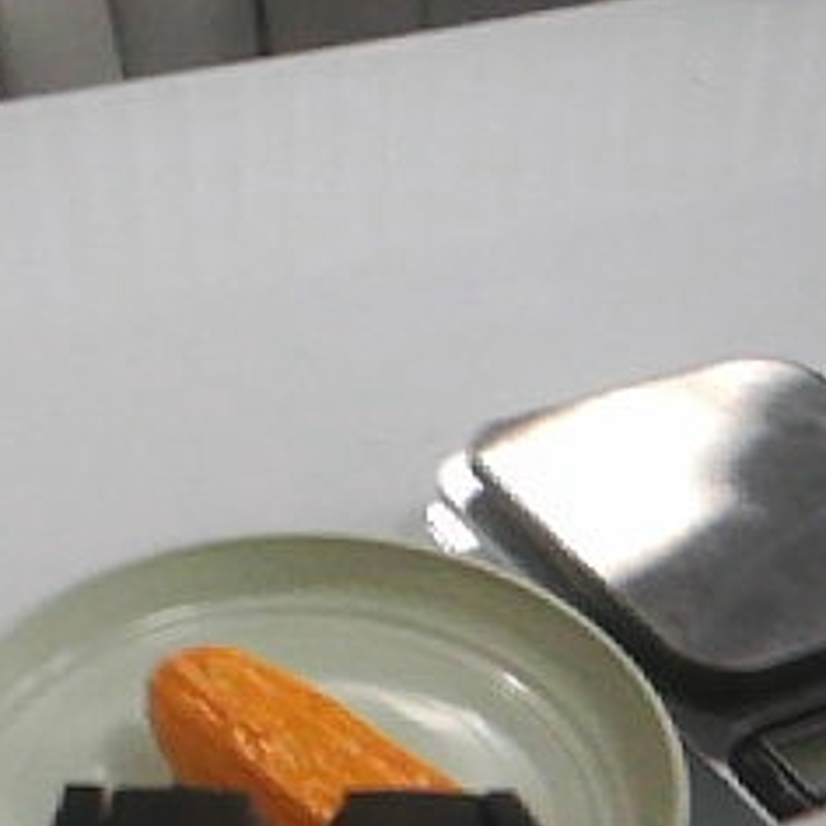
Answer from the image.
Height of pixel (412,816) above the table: 0.25m.
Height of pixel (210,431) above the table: 0.00m.
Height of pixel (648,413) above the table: 0.04m.
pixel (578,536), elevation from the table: 0.04m.
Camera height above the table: 0.33m.
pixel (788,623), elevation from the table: 0.04m.
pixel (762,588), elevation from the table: 0.04m.
